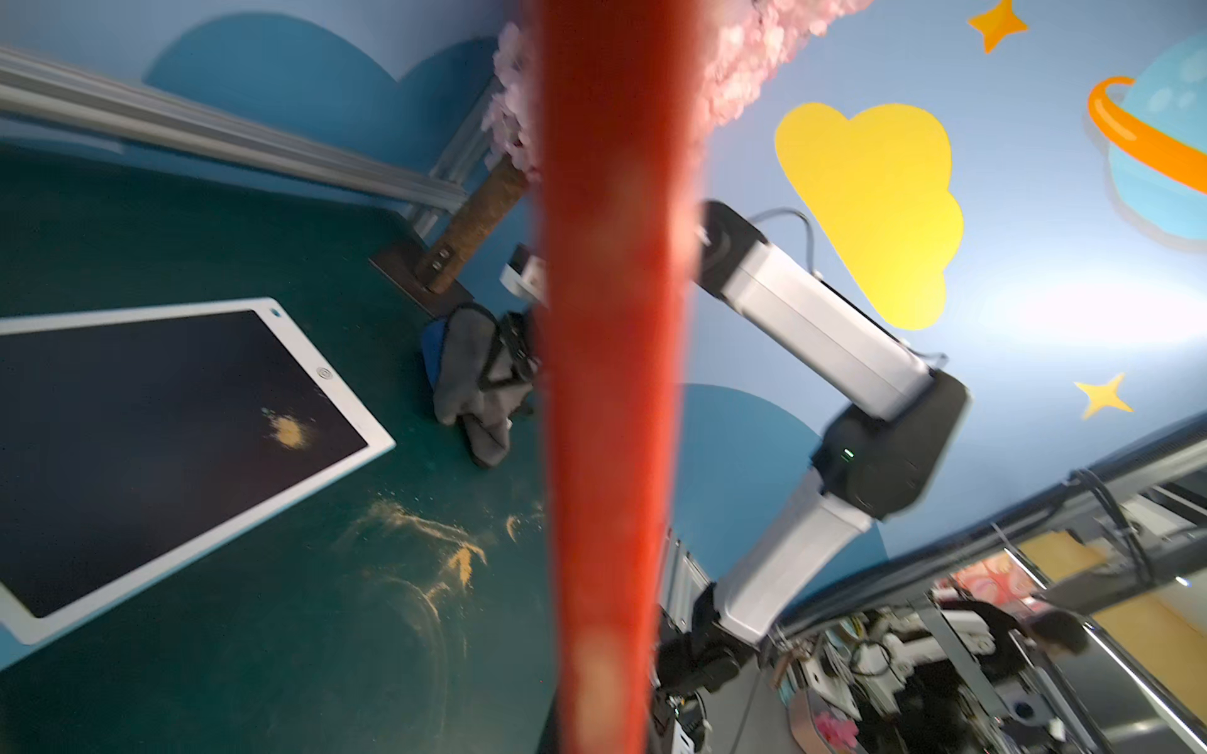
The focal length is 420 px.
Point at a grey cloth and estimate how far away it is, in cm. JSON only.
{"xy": [471, 404], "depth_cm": 47.9}
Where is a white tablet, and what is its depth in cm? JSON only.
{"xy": [182, 417], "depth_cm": 30.7}
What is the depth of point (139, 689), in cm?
22.4
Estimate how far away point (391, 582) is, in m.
0.354
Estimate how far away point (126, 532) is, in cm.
25.3
